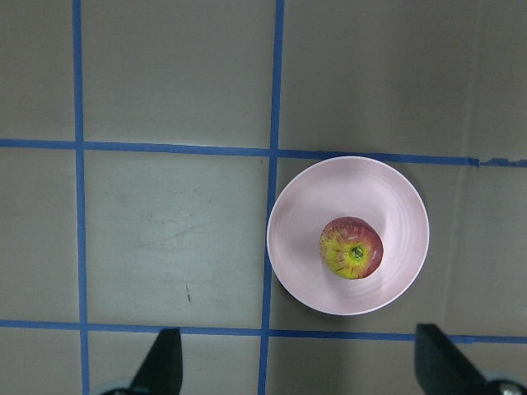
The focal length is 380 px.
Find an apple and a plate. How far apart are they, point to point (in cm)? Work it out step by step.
Apple: at (352, 248), depth ≈ 42.0 cm
Plate: at (296, 238), depth ≈ 48.9 cm
Offset across the image ≈ 5.6 cm
Depth offset = 48.9 - 42.0 = 6.9 cm
Straight-line distance = √(offset across the image² + depth offset²) = √(5.6² + 6.9²) = 8.9 cm
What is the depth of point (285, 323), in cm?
51.1
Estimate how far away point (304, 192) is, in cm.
47.7
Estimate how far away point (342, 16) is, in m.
0.46
